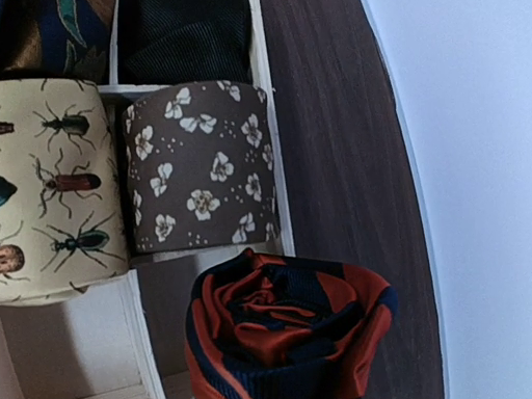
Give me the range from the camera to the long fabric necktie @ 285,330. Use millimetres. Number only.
90
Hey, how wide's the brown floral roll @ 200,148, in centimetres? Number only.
5.9
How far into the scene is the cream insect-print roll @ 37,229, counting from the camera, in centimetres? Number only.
9.4
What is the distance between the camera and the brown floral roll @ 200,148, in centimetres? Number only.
12.1
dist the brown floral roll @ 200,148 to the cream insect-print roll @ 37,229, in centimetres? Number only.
6.3
